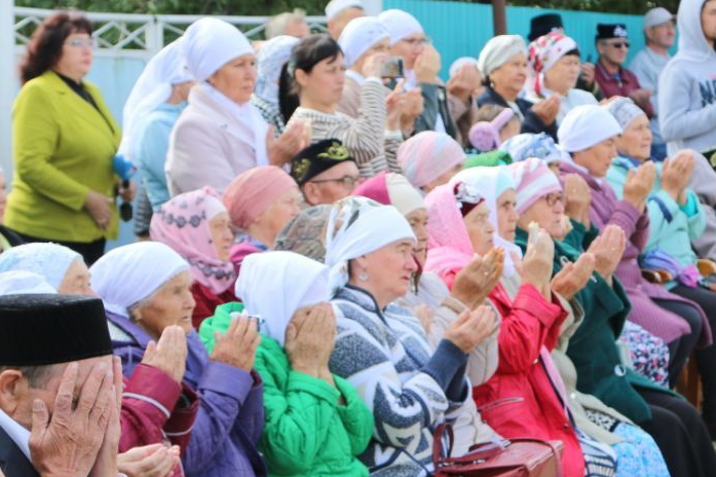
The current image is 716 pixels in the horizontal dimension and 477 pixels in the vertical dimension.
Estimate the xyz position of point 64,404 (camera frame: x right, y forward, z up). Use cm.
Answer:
(-57, 357, -32)

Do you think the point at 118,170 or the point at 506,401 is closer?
the point at 506,401

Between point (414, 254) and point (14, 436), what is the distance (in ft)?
8.07

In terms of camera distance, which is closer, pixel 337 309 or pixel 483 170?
pixel 337 309

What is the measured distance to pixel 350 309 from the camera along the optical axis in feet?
17.6

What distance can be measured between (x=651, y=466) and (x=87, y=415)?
3.09 m

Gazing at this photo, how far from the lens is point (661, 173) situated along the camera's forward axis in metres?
9.15

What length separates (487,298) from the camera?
19.7 ft

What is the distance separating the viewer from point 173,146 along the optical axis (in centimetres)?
744

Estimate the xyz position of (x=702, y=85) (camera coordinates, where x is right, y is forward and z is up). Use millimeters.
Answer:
(2036, 10787, 904)

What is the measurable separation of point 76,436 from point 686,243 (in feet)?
19.1

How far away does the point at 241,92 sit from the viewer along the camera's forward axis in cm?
752

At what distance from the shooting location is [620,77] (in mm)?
12032

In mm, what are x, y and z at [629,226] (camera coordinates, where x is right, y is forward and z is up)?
(1221, 8218, 54)

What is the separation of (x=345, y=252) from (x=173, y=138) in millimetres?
2109

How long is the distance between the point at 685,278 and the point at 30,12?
141 inches

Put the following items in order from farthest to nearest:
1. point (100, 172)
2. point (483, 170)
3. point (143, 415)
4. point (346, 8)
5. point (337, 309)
point (346, 8) → point (100, 172) → point (483, 170) → point (337, 309) → point (143, 415)

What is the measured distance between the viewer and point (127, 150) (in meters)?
8.09

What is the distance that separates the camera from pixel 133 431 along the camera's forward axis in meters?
4.30

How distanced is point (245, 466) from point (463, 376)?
0.98 meters

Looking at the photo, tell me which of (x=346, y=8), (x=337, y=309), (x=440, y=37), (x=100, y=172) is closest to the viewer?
(x=337, y=309)

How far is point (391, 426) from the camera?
205 inches

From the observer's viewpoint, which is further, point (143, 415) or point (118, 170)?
point (118, 170)
